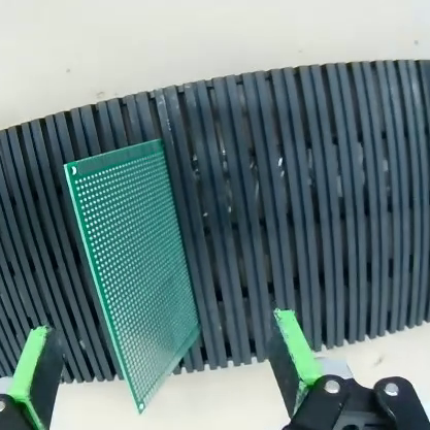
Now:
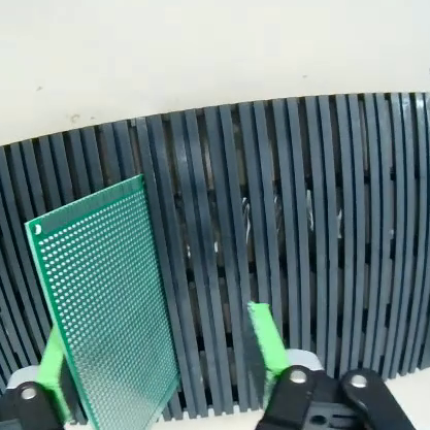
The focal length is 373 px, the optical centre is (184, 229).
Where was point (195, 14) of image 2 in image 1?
[202, 3]
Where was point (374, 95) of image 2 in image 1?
[361, 63]
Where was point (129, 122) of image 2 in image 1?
[148, 94]
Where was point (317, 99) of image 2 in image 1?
[310, 69]
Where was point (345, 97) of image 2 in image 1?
[335, 66]
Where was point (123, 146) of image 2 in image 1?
[144, 115]
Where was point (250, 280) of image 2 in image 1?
[261, 235]
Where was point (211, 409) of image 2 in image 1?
[231, 361]
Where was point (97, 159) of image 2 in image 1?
[122, 127]
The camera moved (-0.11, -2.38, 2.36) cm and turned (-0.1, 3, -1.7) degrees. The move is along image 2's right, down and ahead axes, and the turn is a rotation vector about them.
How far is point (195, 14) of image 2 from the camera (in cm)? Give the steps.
Same point in image 1: (202, 3)
Lens distortion: too large to triangulate
Depth ≈ 16.7 cm
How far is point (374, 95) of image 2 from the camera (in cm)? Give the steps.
Same point in image 1: (361, 63)
Lens distortion: too large to triangulate
Depth ≈ 16.1 cm
